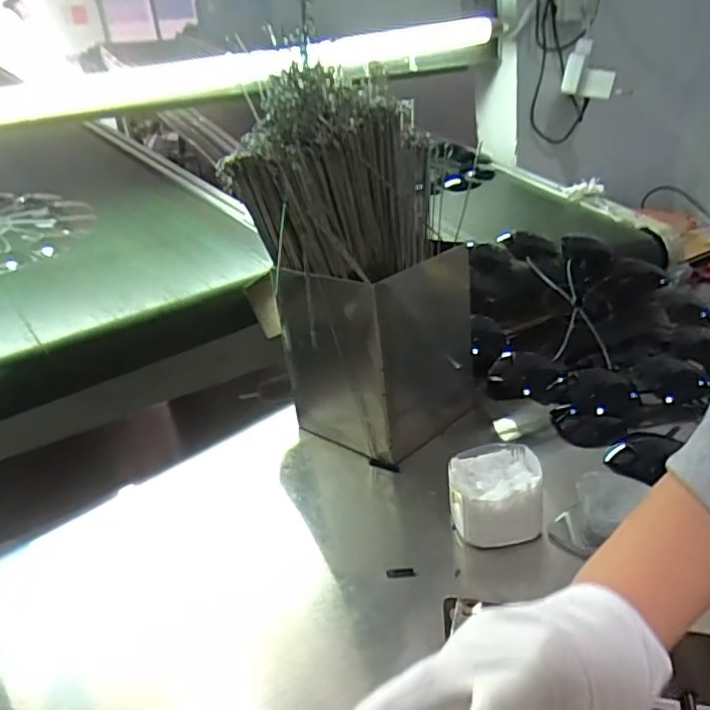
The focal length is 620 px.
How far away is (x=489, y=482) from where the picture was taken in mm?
537

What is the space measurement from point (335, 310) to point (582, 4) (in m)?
1.180

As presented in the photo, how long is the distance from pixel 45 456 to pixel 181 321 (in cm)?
22.7

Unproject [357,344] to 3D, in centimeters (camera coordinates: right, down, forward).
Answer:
(0.3, -1.1, 64.0)

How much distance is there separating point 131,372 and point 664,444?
60.6cm

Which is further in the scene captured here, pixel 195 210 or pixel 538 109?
pixel 538 109

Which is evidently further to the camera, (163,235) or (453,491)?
(163,235)

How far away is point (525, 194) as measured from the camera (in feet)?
3.601

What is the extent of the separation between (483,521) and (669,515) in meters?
0.189

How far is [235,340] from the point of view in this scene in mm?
815

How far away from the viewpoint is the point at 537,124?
4.678ft

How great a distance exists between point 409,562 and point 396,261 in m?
0.298

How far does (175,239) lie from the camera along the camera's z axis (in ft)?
3.069

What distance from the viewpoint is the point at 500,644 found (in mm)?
257

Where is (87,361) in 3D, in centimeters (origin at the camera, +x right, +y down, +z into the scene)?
(-31.0, 0.8, 71.6)

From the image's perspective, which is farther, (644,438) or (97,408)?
(97,408)

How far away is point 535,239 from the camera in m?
0.946

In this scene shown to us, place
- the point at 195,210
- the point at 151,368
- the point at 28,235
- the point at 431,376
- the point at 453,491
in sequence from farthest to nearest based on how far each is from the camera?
the point at 195,210
the point at 28,235
the point at 151,368
the point at 431,376
the point at 453,491

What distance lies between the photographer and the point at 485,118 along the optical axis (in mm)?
1406

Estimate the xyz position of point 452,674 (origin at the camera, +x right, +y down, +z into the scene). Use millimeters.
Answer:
(40, 132, 255)

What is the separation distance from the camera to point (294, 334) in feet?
2.157

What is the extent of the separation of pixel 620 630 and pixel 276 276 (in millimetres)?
483

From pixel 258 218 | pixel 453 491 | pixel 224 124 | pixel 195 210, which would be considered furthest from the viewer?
pixel 224 124
